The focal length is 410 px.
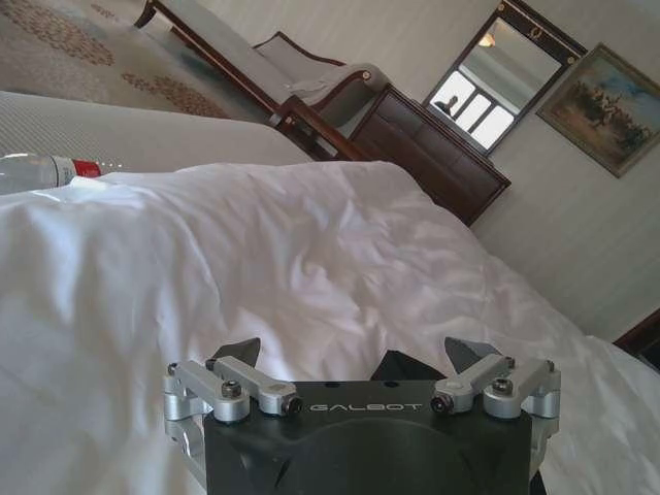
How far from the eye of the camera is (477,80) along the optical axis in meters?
3.139

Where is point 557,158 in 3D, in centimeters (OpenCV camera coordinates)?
(174.0, -73.6, 311.6)

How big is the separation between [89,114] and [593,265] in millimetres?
3529

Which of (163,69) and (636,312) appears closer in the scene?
(163,69)

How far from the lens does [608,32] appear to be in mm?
2845

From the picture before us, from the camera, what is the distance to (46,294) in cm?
22.8

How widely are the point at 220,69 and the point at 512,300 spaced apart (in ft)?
9.671

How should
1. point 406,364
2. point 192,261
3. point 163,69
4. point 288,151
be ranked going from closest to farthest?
point 192,261 < point 406,364 < point 288,151 < point 163,69

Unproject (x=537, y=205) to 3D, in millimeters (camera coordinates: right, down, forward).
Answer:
(1645, -383, 3233)

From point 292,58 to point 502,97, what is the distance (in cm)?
174.2

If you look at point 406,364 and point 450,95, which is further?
point 450,95

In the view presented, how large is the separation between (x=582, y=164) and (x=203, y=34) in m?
3.015

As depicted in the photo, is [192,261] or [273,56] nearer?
[192,261]

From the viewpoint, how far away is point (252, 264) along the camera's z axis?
1.369ft

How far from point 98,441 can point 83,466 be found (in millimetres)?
14

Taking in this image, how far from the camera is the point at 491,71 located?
3.097 meters

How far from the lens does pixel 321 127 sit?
1689mm

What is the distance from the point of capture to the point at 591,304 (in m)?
3.273

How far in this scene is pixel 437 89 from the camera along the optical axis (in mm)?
3219

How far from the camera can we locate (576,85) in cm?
296.4

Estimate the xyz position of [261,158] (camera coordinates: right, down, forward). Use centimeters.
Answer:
(-22.1, -29.8, 127.0)

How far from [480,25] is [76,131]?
3192 mm

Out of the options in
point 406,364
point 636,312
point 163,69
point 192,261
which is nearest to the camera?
point 192,261
